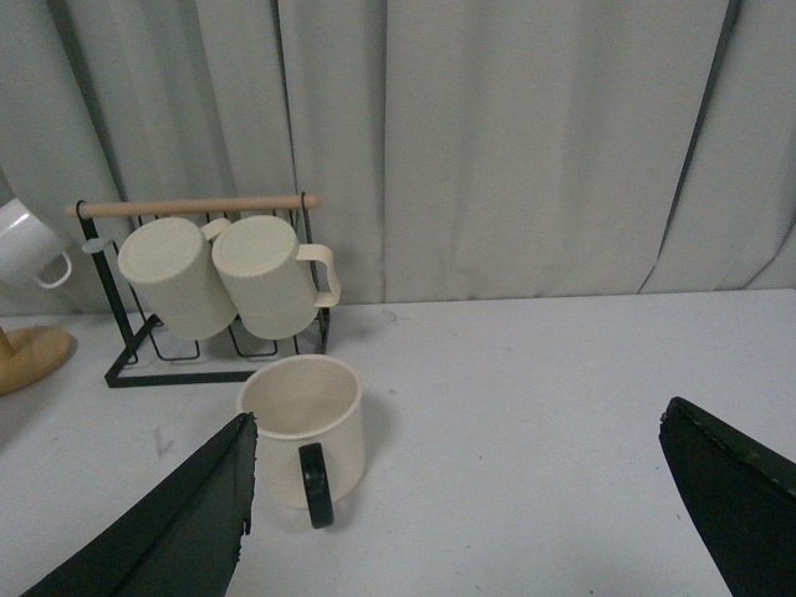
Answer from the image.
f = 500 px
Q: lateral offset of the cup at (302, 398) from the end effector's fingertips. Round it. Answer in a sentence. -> The TCP must translate sideways to align with the cup at (302, 398), by 9cm left.
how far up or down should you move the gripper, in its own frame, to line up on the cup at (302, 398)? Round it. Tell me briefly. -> Move 22cm down.
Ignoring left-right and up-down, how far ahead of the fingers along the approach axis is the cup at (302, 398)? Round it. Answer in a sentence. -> Ignoring sideways offset, the cup at (302, 398) is ahead of the fingertips along the approach axis by 26cm.
